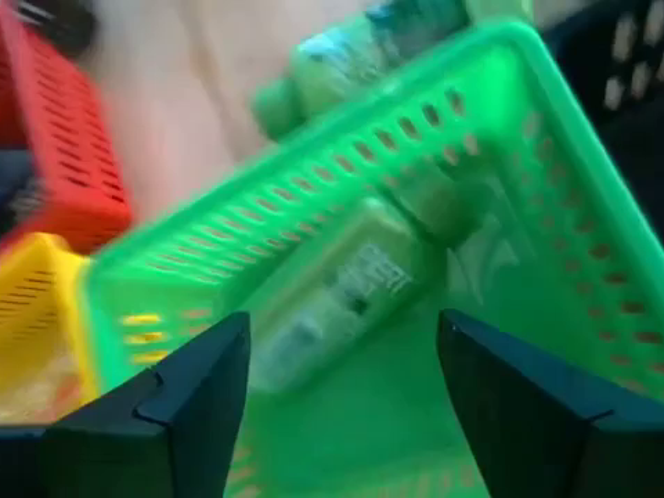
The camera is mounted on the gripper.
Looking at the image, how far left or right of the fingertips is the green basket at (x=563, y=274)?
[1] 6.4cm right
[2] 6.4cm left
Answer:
1
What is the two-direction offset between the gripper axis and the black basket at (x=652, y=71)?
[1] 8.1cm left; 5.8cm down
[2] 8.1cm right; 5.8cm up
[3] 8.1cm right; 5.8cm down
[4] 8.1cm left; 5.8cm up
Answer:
2
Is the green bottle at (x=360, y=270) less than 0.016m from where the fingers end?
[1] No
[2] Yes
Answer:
1
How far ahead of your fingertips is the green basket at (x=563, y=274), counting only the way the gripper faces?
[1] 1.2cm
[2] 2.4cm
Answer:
2
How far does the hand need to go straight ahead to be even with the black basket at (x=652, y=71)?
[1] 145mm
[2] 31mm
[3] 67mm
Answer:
2
